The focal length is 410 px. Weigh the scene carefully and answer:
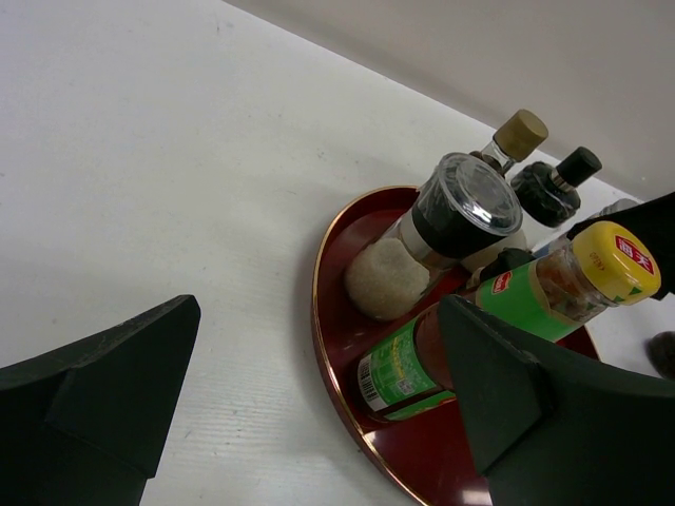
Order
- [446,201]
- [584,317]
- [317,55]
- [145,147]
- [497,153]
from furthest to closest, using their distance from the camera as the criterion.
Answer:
[317,55], [145,147], [497,153], [446,201], [584,317]

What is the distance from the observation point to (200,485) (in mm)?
222

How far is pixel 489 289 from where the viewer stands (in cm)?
19.6

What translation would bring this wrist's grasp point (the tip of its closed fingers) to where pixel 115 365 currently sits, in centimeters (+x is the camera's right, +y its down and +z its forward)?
(-4.5, 0.8, -5.5)

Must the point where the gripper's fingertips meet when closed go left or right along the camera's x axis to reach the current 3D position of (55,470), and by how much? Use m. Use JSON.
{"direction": "left", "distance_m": 0.046}

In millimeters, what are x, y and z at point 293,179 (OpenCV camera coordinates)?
(-33, -73, 379)

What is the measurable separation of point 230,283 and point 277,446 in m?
0.114

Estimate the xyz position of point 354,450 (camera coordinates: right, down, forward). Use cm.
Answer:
(1.7, 12.7, 27.0)

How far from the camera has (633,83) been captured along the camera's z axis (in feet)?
1.904

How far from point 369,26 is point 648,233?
0.434 m

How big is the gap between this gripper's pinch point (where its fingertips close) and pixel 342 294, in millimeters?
181

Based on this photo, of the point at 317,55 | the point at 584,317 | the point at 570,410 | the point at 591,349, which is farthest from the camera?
the point at 317,55

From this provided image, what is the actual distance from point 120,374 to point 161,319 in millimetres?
25

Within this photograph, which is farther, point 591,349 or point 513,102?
point 513,102

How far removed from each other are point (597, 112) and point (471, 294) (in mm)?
586

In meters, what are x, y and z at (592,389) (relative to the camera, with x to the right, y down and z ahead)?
(0.040, 0.020, 0.063)

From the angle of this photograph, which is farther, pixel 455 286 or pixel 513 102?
pixel 513 102

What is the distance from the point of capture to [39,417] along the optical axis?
7.1cm

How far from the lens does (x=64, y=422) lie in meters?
0.077

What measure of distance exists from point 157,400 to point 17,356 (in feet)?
0.509

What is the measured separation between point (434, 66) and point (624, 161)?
394 millimetres

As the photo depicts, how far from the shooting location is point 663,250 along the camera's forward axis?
0.232 m

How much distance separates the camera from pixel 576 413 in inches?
2.61

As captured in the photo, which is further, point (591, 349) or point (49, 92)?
point (591, 349)

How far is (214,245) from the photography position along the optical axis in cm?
30.6

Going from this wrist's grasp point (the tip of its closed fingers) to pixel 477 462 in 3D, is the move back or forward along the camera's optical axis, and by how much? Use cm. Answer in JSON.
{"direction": "back", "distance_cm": 3.6}

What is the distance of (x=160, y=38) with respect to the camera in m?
0.403
